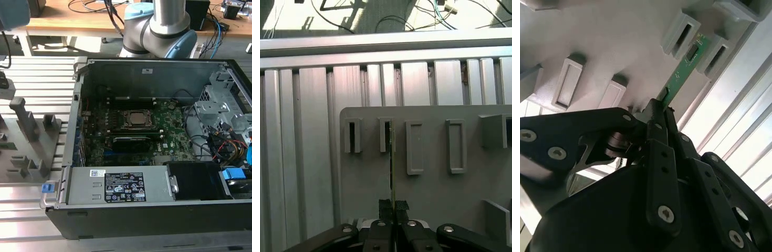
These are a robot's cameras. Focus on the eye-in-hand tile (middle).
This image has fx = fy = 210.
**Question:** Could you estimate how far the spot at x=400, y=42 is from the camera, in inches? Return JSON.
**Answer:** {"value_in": 9.7}

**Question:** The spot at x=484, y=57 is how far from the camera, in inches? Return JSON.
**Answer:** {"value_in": 9.9}

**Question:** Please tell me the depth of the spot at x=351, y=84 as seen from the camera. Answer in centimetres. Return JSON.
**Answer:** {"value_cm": 24.2}

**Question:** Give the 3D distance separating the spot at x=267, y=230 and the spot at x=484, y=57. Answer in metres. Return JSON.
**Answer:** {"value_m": 0.324}

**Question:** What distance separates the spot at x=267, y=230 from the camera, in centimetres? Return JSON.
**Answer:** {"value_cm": 22.9}

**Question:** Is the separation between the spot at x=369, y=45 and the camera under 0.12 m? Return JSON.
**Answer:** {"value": false}

